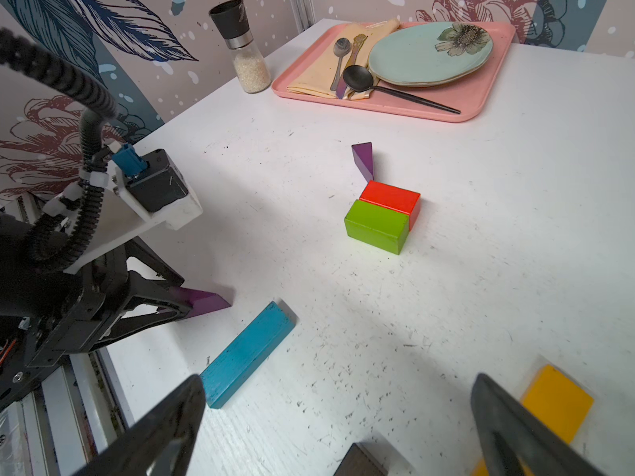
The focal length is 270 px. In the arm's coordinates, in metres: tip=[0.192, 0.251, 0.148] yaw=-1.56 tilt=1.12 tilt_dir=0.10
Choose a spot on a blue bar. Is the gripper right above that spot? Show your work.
Blue bar: at (227, 372)
Going straight down, the gripper lands at: (370, 423)
Error right in the image ~ -0.120 m
Error up in the image ~ 0.033 m
Image right, in the arm's axes = (cos(yaw), sin(yaw)) = (cos(-1.56), sin(-1.56)) = (0.011, -1.000)
Image up, in the arm's axes = (-sin(yaw), cos(yaw)) = (1.000, 0.011)
Move = error right * image right + error up * image up = -0.120 * (0.011, -1.000) + 0.033 * (1.000, 0.011) = (0.032, 0.120) m
Target = tip + move = (0.192, 0.251) + (0.032, 0.120) = (0.224, 0.371) m
Distance to move = sqrt(0.032**2 + 0.120**2) = 0.124 m
Lined up (within 0.02 m)? 0.124 >= 0.02, so no
